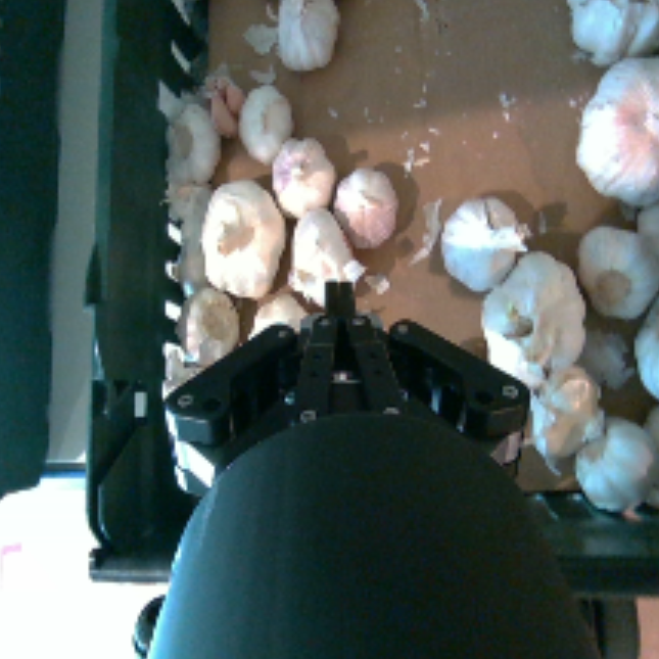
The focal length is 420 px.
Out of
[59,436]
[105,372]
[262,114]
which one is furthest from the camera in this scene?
[59,436]

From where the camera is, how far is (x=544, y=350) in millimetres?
212

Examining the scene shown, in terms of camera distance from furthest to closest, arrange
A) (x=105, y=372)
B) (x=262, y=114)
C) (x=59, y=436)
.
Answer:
(x=59, y=436) → (x=262, y=114) → (x=105, y=372)

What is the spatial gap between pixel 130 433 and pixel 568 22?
319 millimetres

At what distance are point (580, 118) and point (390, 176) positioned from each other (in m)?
0.11

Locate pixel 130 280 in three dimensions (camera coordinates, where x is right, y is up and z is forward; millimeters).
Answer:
(-119, 22, 246)

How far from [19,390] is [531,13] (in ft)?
1.56

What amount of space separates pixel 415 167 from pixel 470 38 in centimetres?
6.9

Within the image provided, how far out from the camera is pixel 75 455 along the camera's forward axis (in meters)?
0.41

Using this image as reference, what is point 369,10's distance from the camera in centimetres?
27.6

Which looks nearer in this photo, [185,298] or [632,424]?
[632,424]

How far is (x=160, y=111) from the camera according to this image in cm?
28.1

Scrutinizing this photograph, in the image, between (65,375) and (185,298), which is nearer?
(185,298)

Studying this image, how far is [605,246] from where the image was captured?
22.3 centimetres

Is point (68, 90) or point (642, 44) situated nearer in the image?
point (642, 44)

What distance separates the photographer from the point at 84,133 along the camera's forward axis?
1.449 ft

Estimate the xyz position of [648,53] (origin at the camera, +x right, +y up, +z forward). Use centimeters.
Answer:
(17.2, 11.2, 22.7)

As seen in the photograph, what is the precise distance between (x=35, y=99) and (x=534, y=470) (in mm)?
516

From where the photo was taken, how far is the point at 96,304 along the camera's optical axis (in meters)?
0.22

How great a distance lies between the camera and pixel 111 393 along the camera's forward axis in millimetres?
228

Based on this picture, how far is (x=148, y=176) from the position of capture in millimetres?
265

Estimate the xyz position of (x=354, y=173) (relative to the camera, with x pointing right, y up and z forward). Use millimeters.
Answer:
(15, 71, 252)

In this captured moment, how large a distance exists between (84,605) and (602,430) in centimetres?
100.6
